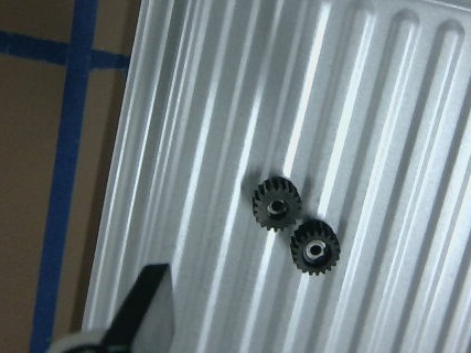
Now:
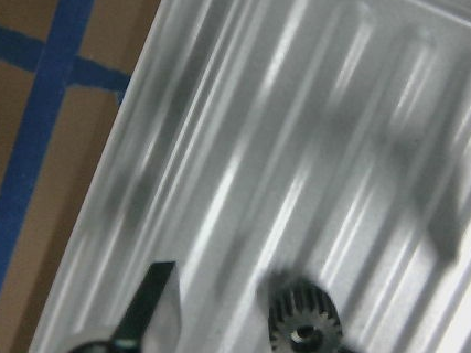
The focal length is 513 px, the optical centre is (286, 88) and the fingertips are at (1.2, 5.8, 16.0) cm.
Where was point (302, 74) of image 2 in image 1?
[244, 34]
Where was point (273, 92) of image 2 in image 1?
[227, 50]
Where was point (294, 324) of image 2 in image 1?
[267, 200]
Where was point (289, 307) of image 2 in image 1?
[262, 190]
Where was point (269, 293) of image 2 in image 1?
[250, 188]
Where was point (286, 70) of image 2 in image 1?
[233, 33]
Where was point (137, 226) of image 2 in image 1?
[153, 157]
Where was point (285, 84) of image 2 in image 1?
[234, 43]
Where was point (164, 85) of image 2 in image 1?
[154, 59]
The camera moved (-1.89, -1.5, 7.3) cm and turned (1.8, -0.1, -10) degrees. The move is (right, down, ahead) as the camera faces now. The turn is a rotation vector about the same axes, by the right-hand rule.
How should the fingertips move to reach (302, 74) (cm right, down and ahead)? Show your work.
Same point in image 1: (244, 34)
Lens distortion: small
With the camera's turn undone = (244, 34) rotated by (-1.8, 0.1, 10) degrees = (254, 44)
Disparity in x = 254 - 302 = -48 px
Pixels from centre = 254 - 286 = -32 px
Depth = (focal length * move right - pixels from centre * move ahead) / disparity = (513 * (-1.89) - (-32) * 7.3) / (-48) = (-969.57 - (-233.6)) / (-48) = -735.97 / (-48) = 15.3 cm
Right of the camera = (x - centre x) * depth / focal length = (302 - 286) * 15.3 / 513 = 0.5 cm
Down from the camera = (y - centre y) * depth / focal length = (74 - 88) * 15.3 / 513 = -0.4 cm
From the fingertips = (right, down, depth) - fingertips = (0.5, -0.4, 15.3) - (1.2, 5.8, 16.0) = (-0.7, -6.2, -0.7) cm
Between the fingers? no
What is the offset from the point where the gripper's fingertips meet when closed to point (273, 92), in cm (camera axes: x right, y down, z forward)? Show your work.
Same point in image 1: (227, 50)
Lens distortion: small
With the camera's turn undone = (227, 50) rotated by (-1.8, 0.1, 10) degrees = (234, 57)
Disparity in x = 234 - 273 = -39 px
Pixels from centre = 234 - 286 = -52 px
Depth = (focal length * move right - pixels from centre * move ahead) / disparity = (513 * (-1.89) - (-52) * 7.3) / (-39) = (-969.57 - (-379.6)) / (-39) = -589.97 / (-39) = 15.1 cm
Right of the camera = (x - centre x) * depth / focal length = (273 - 286) * 15.1 / 513 = -0.4 cm
Down from the camera = (y - centre y) * depth / focal length = (92 - 88) * 15.1 / 513 = 0.1 cm
From the fingertips = (right, down, depth) - fingertips = (-0.4, 0.1, 15.1) - (1.2, 5.8, 16.0) = (-1.6, -5.7, -0.9) cm
Between the fingers? no
